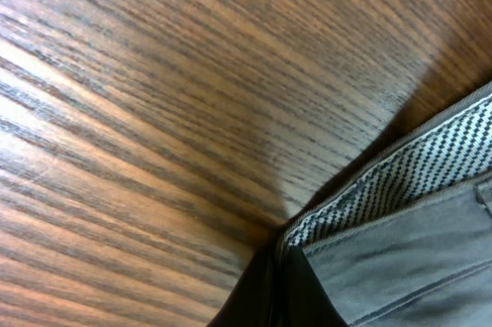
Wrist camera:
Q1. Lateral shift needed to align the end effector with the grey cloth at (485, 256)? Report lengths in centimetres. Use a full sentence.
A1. The side-to-side move that centers the gripper on the grey cloth at (485, 256) is 7.4 cm right.

